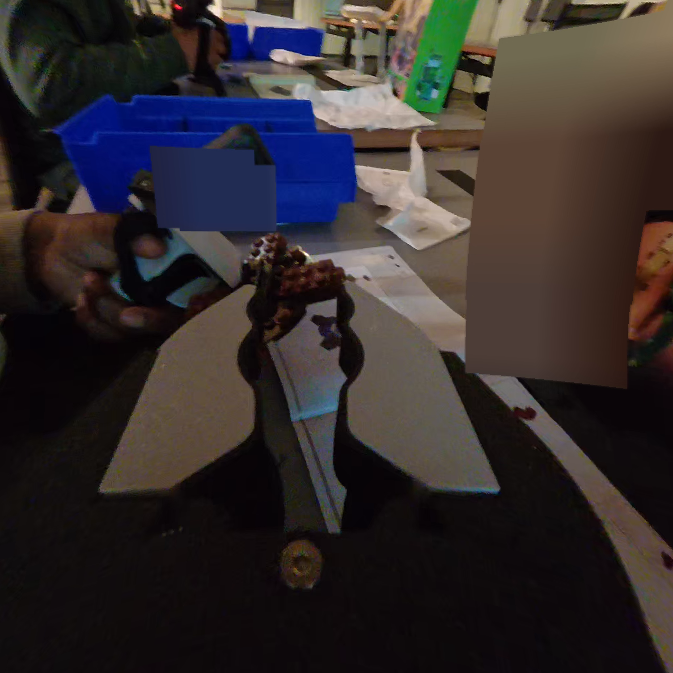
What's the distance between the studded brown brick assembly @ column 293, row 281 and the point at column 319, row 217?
The distance is about 29.5 cm.

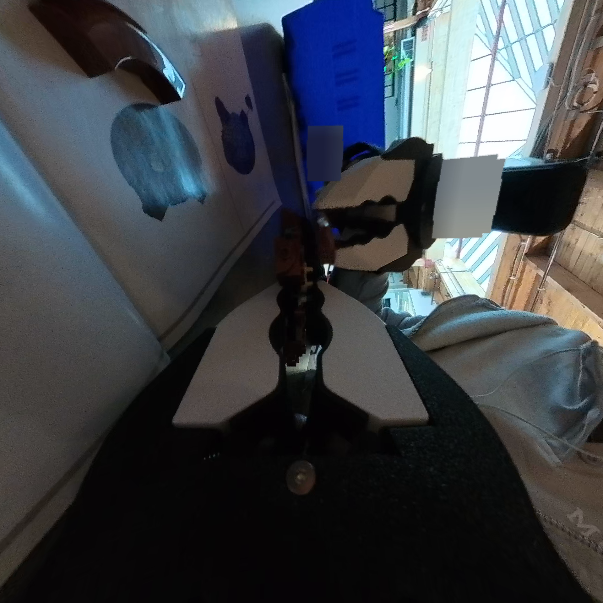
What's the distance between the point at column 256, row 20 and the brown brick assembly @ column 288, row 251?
The distance is about 24.6 cm.

